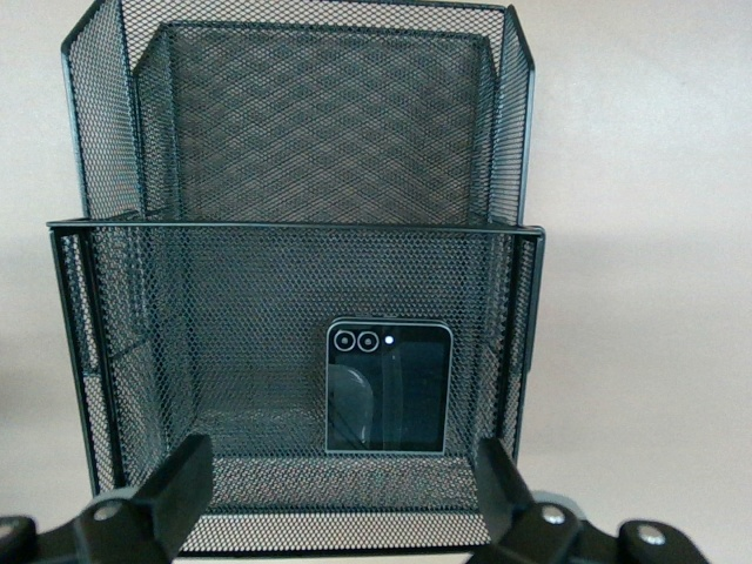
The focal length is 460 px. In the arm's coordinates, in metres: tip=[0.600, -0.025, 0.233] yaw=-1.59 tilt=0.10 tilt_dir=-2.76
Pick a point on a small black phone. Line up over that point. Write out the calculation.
Small black phone: pixel (388, 364)
Going straight down, the gripper lands at: (351, 353)
Offset right in the image ≈ 0.021 m
Offset up in the image ≈ -0.008 m
Image right, in the arm's axes = (cos(yaw), sin(yaw)) = (cos(-1.59), sin(-1.59)) = (-0.019, -1.000)
Image up, in the arm's axes = (-sin(yaw), cos(yaw)) = (1.000, -0.019)
Move = offset right × image right + offset up × image up = 0.021 × (-0.019, -1.000) + (-0.008) × (1.000, -0.019) = (-0.008, -0.021) m
New position = tip + move = (0.600, -0.025) + (-0.008, -0.021) = (0.592, -0.046) m
Length of the move = √((-0.008)² + (-0.021)²) = 0.022 m
Lined up already (within 0.02 m)? 0.022 ≥ 0.02, so no
